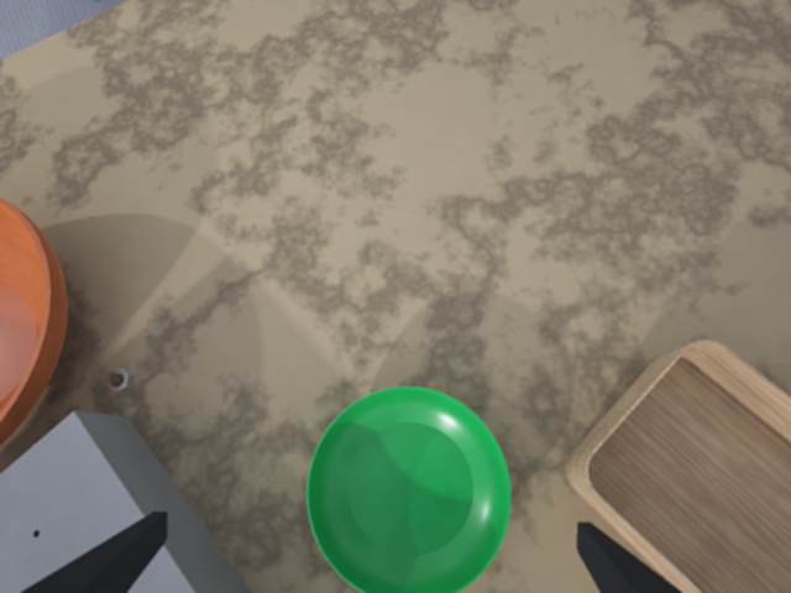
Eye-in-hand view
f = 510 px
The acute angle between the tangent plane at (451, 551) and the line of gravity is 60 degrees.
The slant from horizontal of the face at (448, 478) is 0 degrees.
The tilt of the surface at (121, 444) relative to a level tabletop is 90 degrees.
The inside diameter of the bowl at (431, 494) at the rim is 12.2 centimeters.
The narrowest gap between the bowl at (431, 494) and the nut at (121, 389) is 15.8 centimeters.
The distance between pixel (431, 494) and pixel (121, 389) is 23.7 centimeters.
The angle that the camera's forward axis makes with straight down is 18 degrees.
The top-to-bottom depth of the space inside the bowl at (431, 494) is 2.7 centimeters.
